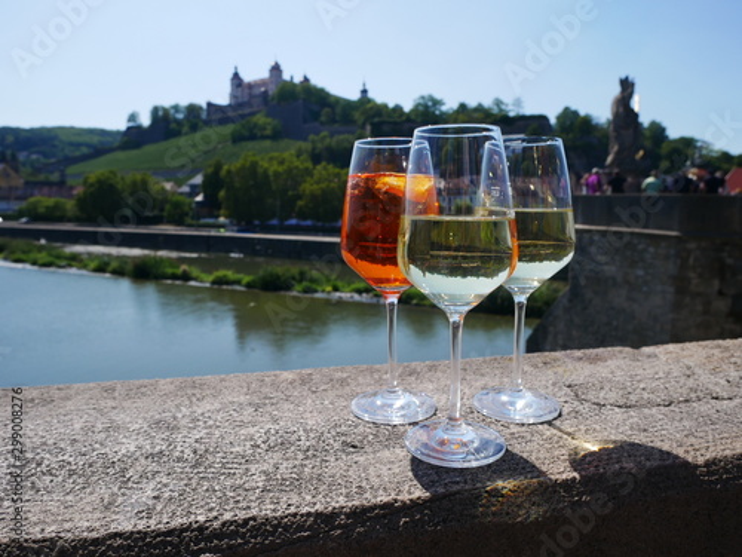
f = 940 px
1. From where this photo was taken, how far away is the white wine glass located at (456, 262)?
A) 95.9 centimetres
B) 60.8 centimetres
B)
2. Checking: how far is the spot at pixel (454, 299) from the white wine glass located at (456, 262)?
A) 4.7 centimetres
B) 1.2 centimetres
C) 9.3 centimetres
D) 2.4 centimetres
D)
3. How far from the spot at pixel (471, 140) is the spot at pixel (419, 155)?
A) 3.5 centimetres
B) 2.3 centimetres
A)
4. Estimate depth: the spot at pixel (376, 263).
A) 61.9 centimetres
B) 31.2 centimetres
A)
5. Camera-to-spot at pixel (454, 299) range?
A) 123.2 centimetres
B) 30.1 centimetres
C) 60.9 centimetres
D) 249.4 centimetres
C)
6. Camera-to-spot at pixel (471, 140) range?
A) 42.1 centimetres
B) 60.8 centimetres
B)
7. depth from camera for the spot at pixel (419, 155)
A) 32.6 centimetres
B) 60.9 centimetres
C) 17.4 centimetres
B)
